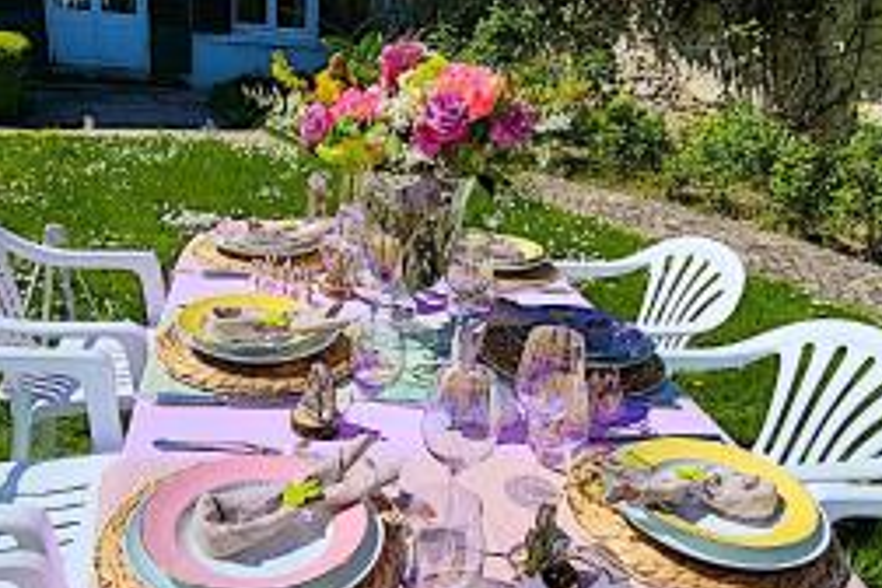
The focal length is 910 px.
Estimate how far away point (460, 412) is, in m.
1.71
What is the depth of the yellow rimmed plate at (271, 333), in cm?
216.7
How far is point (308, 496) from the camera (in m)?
1.48
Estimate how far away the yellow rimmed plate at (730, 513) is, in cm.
151.5
